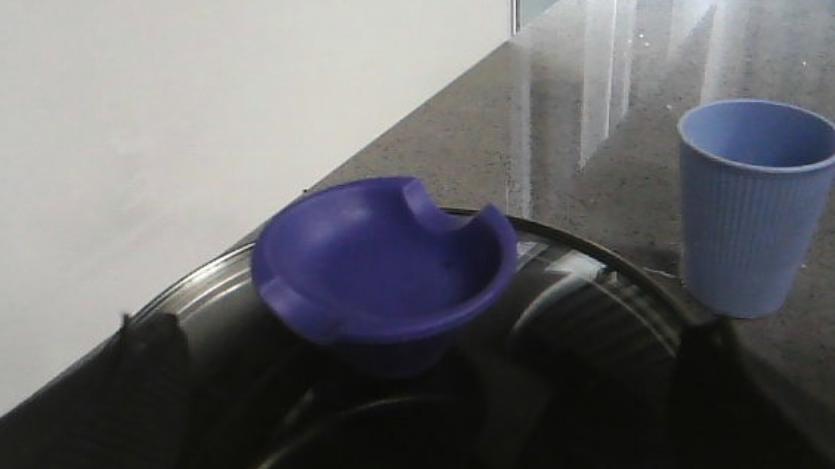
Q: Someone wants to drag the blue bowl at (376, 274) to the pale blue cup at (763, 181). Do they drag it right or left in the picture?
A: right
Q: which way does the pale blue cup at (763, 181) move in the image to get to the blue bowl at (376, 274), up or down?
A: down
Q: Does sliding the pale blue cup at (763, 181) across to the blue bowl at (376, 274) bring it closer to the camera or take it farther from the camera?
A: closer
